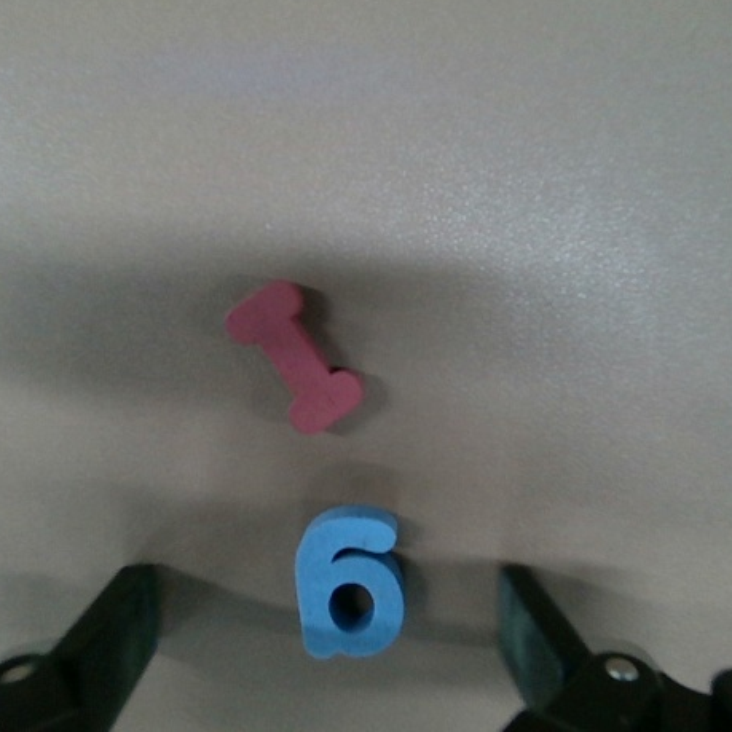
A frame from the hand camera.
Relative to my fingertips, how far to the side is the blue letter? 0.006 m right
